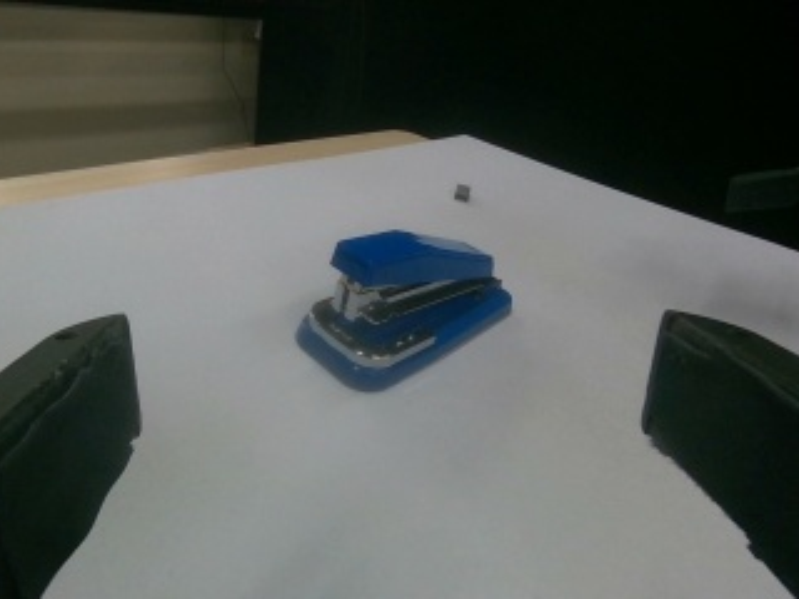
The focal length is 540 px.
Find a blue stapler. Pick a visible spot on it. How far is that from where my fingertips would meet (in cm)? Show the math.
Where the fingertips would meet: at (381, 335), depth ~ 11.4 cm
Blue stapler: at (420, 298), depth ~ 27.6 cm
Ahead = object depth - fingertip depth = 27.6 - 11.4 = 16.2 cm
Right of the fingertips ~ 3.4 cm
Down from the fingertips ~ -0.8 cm
Distance = sqrt(ahead**2 + right**2 + down**2) = sqrt(16.2**2 + 3.4**2 + (-0.8)**2) = 16.6 cm
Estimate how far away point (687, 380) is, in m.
0.081
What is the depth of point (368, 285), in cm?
23.4
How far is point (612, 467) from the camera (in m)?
0.231
